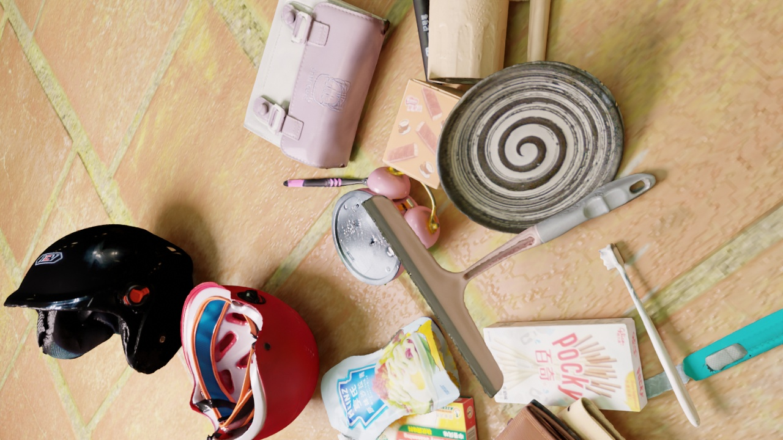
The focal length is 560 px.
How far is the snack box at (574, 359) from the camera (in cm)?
58.3
